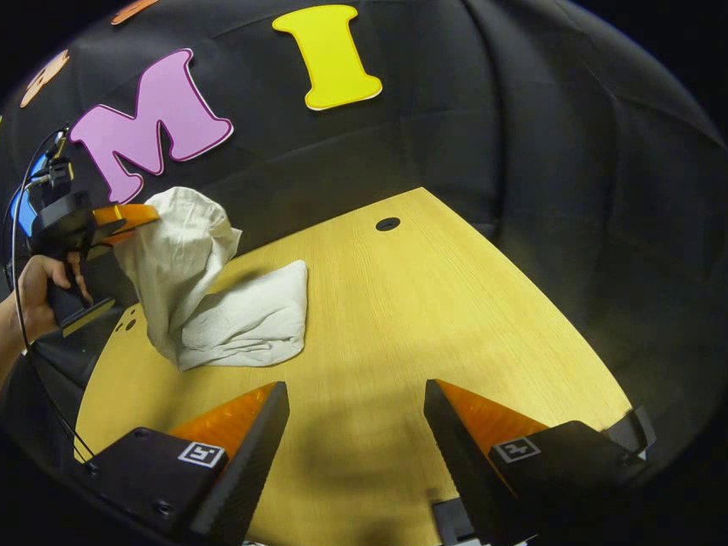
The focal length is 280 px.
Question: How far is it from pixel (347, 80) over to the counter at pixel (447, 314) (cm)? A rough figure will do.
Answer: It's about 52 cm.

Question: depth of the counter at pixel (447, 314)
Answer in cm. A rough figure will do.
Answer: Somewhere near 35 cm.

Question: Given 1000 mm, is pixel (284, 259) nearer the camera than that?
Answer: yes

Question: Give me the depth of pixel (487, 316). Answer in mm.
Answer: 325 mm from the camera.

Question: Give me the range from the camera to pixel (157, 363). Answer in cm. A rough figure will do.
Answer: Around 45 cm.

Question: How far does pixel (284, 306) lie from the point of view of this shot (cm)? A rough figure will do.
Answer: Pixel (284, 306) sits about 44 cm away.

